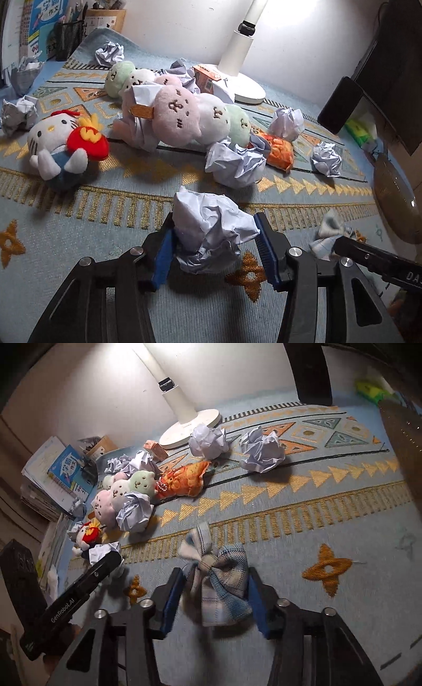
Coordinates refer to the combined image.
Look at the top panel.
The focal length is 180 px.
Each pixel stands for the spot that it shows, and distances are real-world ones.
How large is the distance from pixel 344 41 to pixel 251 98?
1.334ft

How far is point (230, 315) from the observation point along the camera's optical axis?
0.096 m

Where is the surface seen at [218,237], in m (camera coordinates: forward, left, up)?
(0.090, -0.004, -0.034)

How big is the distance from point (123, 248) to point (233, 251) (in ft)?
0.241

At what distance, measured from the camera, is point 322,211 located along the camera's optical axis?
0.194m

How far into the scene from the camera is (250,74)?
1.374 feet

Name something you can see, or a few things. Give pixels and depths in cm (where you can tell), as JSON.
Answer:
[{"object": "black phone", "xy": [339, 104], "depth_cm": 36.1}, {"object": "crumpled paper ball", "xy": [210, 228], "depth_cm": 8.9}, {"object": "bow", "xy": [331, 234], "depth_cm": 15.2}, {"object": "woven basket", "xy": [397, 197]}, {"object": "pen holder", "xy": [67, 40]}, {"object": "red pouch", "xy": [89, 144], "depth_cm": 11.2}]

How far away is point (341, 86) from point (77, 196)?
1.783 feet

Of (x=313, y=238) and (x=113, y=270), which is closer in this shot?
(x=113, y=270)

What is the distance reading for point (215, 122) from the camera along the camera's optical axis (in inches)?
5.89

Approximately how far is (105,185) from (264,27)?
45.6 centimetres

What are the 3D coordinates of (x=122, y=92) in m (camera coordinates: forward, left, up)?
(0.188, 0.109, 0.096)

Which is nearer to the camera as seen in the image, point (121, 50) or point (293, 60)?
point (121, 50)

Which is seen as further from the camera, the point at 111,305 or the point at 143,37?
the point at 143,37

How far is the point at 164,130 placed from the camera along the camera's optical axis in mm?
128

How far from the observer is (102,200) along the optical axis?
12.1 cm

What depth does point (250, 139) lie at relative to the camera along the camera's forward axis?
18.1 centimetres

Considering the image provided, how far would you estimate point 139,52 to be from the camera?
322mm
